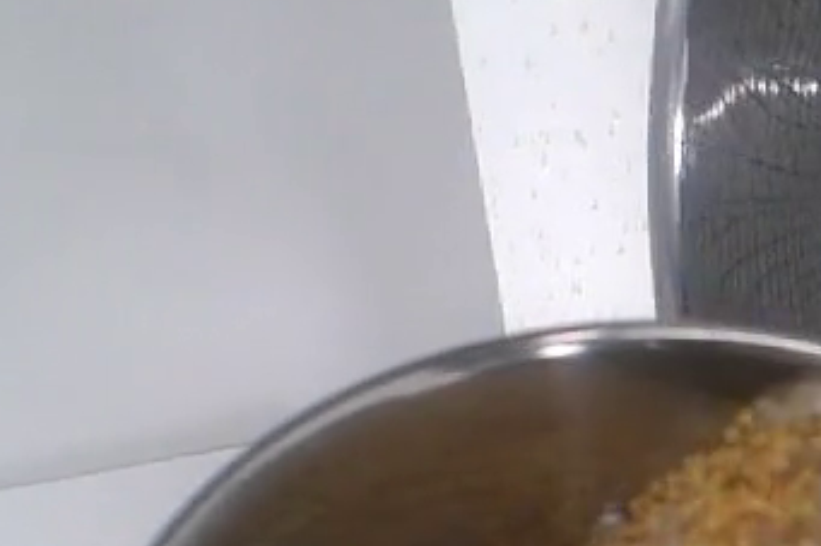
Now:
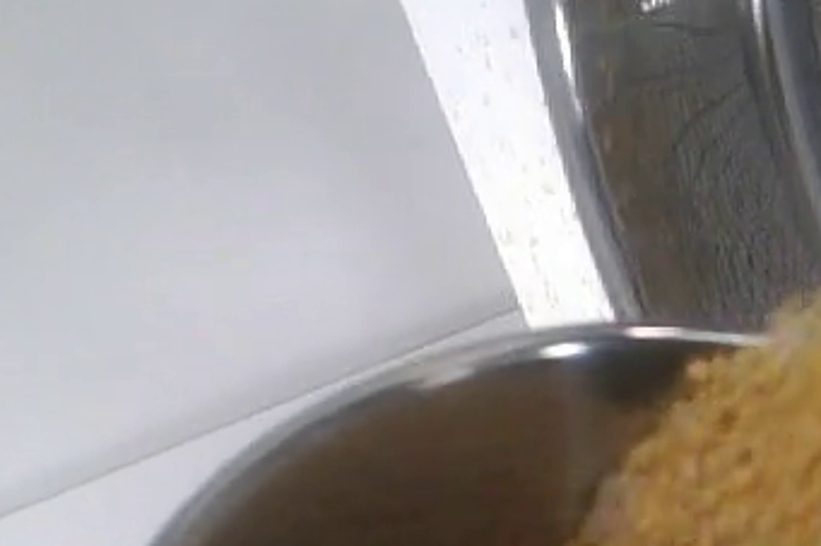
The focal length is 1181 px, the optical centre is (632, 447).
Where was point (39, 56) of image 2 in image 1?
[65, 66]
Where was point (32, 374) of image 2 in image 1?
out of view
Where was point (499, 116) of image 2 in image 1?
[543, 211]
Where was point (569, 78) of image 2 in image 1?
[675, 181]
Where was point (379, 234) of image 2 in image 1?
[360, 304]
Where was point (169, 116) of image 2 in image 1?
[180, 149]
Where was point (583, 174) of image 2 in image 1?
[670, 273]
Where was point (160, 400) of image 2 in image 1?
[103, 423]
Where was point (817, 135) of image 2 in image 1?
out of view
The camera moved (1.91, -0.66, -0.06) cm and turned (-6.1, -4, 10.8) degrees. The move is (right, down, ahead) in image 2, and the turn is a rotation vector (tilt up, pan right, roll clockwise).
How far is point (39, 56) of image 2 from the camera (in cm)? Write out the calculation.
In image 1: (65, 66)
Lens distortion: too large to triangulate
Estimated depth ~ 66.4 cm
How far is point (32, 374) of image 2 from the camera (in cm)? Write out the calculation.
In image 1: out of view, so can't triangulate
Estimated depth ~ 66.6 cm
